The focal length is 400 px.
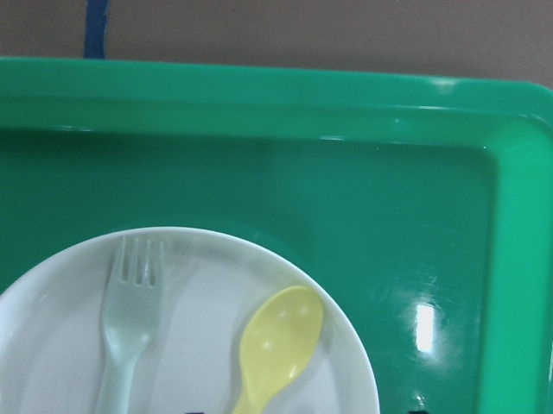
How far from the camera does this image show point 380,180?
19.4 centimetres

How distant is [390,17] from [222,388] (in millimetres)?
194

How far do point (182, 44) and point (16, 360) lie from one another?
0.532 feet

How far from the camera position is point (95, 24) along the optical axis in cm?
18.3

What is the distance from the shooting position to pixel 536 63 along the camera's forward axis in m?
0.197

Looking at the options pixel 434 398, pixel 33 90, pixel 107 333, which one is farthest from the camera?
pixel 434 398

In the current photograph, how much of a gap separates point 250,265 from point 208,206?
1.34 inches

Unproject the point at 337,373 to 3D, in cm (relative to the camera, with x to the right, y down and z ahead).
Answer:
(2.9, 7.9, 19.2)

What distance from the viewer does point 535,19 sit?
195 mm

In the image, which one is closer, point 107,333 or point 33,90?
point 33,90

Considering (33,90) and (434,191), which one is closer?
(33,90)

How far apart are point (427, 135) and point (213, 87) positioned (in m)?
0.101

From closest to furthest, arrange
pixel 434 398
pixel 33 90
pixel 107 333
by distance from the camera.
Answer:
pixel 33 90 → pixel 107 333 → pixel 434 398

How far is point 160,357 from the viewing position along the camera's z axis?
0.187 m

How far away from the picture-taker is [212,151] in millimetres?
187

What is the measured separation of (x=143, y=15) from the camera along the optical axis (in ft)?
0.608

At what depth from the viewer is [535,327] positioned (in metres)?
0.183

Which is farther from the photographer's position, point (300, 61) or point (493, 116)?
point (300, 61)

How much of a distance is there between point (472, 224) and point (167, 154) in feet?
0.495

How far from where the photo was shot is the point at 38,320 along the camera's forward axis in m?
0.178

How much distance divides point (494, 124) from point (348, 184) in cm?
6.8

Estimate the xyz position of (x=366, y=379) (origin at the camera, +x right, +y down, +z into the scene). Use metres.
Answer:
(0.040, 0.076, 0.180)

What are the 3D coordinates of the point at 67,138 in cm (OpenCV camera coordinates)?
(-9.5, -3.2, 18.2)
